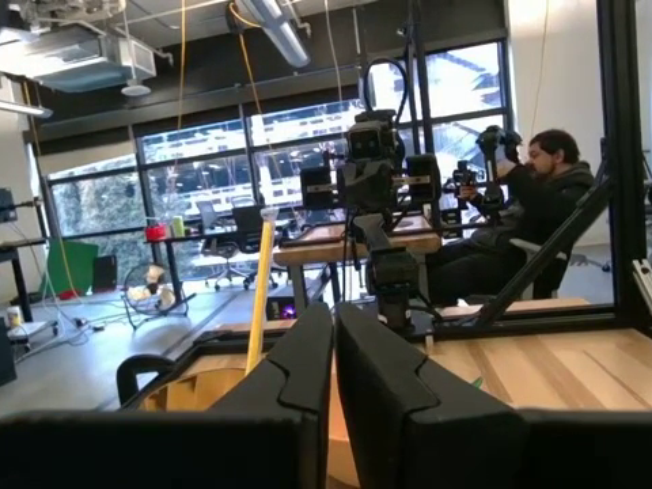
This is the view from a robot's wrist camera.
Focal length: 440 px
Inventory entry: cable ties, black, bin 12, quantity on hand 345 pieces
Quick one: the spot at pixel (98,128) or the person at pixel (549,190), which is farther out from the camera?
The spot at pixel (98,128) is more distant.
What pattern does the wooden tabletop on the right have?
Light and darker wood strips
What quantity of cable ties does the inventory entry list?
345 pieces
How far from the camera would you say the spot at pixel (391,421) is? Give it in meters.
Close to 0.07 meters.
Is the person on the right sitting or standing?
The person on the right is sitting.
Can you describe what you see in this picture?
Past two dark gripper fingers is a wooden tabletop with a robot arm mounted at it, and behind that a workshop with large windows, a floor fan, office chairs and a man in dark clothes handling some equipment.
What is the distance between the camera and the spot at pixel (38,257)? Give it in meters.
The camera is 4.21 meters from the spot at pixel (38,257).
